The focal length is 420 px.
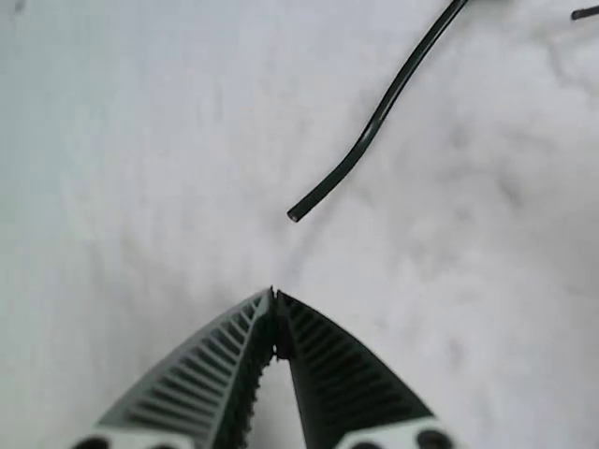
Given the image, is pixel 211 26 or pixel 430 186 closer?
pixel 430 186

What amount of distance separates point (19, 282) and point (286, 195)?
12.4cm

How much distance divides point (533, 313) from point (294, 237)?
0.08 meters

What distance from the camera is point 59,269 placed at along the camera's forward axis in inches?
7.04

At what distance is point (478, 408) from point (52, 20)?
238 mm

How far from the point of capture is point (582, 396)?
0.12m

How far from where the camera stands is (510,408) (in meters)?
0.13

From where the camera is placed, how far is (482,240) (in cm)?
13.6

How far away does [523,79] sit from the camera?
0.14m

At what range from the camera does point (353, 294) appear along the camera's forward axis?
5.65 inches

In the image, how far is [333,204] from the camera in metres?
0.15

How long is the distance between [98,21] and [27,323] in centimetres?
13.6

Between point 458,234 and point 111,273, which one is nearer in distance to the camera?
point 458,234

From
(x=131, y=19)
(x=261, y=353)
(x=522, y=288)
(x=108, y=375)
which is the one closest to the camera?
(x=261, y=353)

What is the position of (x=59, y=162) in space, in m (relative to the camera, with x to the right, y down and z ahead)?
(-0.102, -0.025, 0.189)

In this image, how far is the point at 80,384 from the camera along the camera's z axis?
16.6cm

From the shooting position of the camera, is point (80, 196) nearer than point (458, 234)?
No

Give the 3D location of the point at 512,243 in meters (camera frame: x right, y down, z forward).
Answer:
(0.070, 0.008, 0.134)

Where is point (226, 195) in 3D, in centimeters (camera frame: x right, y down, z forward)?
(-2.4, -0.9, 16.3)

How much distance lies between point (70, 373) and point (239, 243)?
0.280 ft

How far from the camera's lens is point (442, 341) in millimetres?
134

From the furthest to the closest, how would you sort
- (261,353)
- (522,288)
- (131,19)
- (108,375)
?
(131,19) → (108,375) → (522,288) → (261,353)

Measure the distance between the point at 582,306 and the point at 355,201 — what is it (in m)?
0.07
